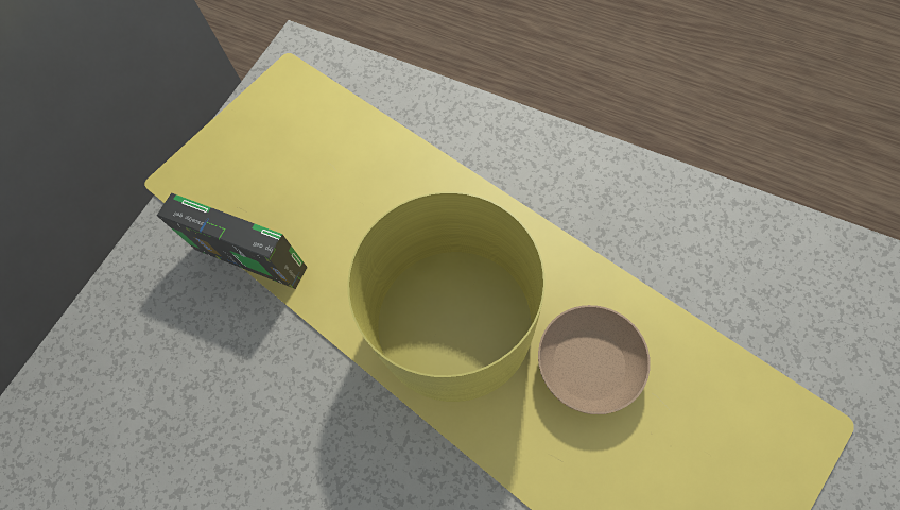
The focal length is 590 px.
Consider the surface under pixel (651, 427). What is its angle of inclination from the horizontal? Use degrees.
0
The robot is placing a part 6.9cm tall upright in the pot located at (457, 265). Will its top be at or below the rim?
Yep
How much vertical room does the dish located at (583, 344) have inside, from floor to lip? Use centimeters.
2.4
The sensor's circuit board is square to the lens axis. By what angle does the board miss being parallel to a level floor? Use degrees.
24
